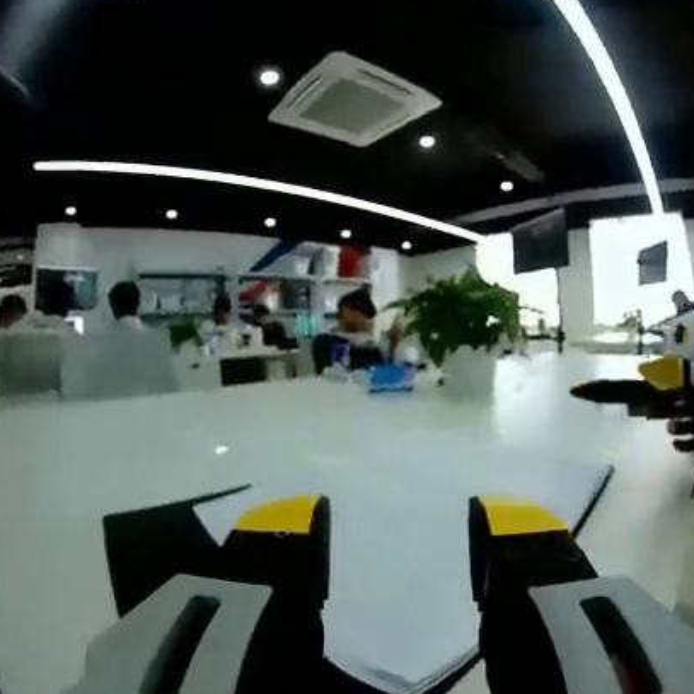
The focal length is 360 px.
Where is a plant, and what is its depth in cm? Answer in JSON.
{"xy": [466, 311], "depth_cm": 84.4}
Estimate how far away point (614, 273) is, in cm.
438.0
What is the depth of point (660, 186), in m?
3.531
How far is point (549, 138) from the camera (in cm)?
316.5
